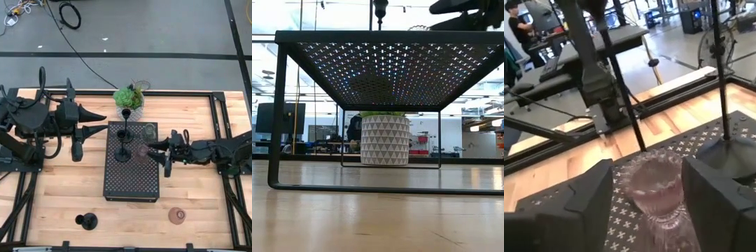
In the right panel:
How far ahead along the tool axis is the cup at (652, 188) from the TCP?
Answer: 13mm.
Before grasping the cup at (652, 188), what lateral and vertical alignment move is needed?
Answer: 3mm to the right and 22mm down, then it's aligned.
